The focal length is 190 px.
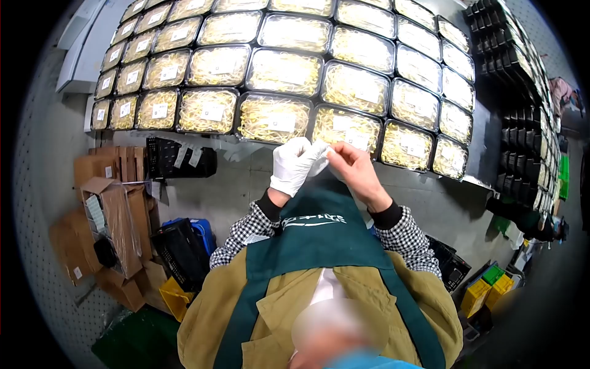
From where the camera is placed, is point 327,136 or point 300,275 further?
point 327,136

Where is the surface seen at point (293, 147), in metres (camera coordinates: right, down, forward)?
(-0.019, -0.066, 0.309)

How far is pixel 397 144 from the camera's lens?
456 millimetres

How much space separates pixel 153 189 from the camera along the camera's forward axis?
1.22 m

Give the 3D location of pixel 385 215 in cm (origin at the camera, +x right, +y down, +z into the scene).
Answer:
(15.6, 5.4, 34.2)

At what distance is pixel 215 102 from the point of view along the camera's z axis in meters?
0.41

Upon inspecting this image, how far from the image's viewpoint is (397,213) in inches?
13.13

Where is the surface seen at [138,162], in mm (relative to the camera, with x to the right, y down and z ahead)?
(-1414, -208, 1143)

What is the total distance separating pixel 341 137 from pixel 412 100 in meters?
0.24

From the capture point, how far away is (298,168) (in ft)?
1.02

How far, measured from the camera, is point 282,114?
1.393 feet

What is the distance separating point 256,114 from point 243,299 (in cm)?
38.6

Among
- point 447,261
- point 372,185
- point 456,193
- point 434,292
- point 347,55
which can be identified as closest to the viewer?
point 434,292

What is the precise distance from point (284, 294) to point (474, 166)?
3.018 ft

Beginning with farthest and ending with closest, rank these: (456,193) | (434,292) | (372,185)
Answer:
(456,193), (372,185), (434,292)

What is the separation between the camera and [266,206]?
14.04 inches

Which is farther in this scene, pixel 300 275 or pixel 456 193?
pixel 456 193

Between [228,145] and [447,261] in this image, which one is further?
[228,145]

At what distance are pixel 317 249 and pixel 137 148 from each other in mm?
1810

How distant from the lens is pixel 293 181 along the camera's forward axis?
316 millimetres

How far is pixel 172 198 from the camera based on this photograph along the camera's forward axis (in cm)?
139.6

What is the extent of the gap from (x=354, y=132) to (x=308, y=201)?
225 mm

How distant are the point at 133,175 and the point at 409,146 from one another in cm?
198.1
